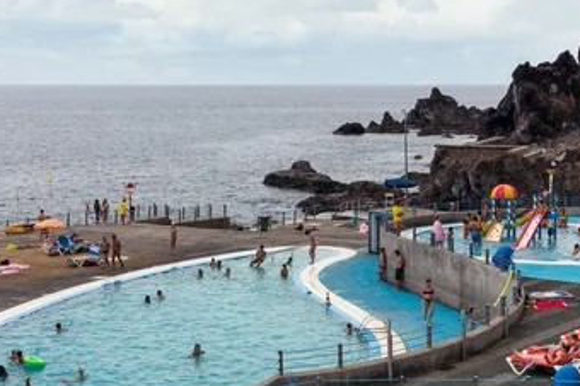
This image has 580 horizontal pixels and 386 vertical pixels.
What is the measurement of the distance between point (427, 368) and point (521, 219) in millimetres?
21952

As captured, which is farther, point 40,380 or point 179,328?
point 179,328

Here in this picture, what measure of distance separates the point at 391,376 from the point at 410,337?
6.87 m

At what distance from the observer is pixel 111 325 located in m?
33.6

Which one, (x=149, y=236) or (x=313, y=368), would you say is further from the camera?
(x=149, y=236)

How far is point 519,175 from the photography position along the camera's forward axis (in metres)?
74.5

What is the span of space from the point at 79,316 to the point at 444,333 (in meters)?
11.3

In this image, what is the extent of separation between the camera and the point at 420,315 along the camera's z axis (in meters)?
34.7

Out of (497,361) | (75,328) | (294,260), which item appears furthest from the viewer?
(294,260)

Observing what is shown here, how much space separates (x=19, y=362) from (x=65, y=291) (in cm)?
844

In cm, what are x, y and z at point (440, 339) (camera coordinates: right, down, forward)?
(417, 403, 3062)

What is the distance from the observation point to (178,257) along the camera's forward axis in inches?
1727

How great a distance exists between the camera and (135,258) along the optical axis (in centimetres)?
4323

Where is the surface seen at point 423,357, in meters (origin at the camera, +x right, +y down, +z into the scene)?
(3.01, 3.70, 24.92)

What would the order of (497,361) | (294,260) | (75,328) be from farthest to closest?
(294,260), (75,328), (497,361)

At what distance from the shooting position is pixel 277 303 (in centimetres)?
3681

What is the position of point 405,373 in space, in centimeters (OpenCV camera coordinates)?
(256, 400, 2462)

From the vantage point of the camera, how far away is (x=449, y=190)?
3138 inches

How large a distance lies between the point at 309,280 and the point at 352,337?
8.14 meters

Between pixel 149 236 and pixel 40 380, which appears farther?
pixel 149 236

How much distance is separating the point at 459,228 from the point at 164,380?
77.0ft

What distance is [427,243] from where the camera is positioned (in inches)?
1574

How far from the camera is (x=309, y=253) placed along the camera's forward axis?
43.8m
